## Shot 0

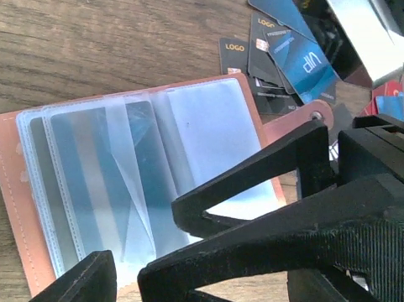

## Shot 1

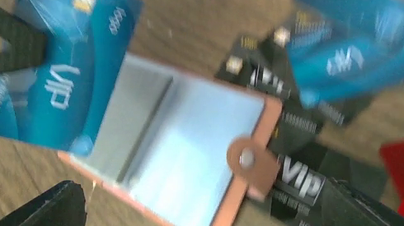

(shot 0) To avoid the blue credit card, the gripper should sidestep left.
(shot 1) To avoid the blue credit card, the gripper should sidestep right.
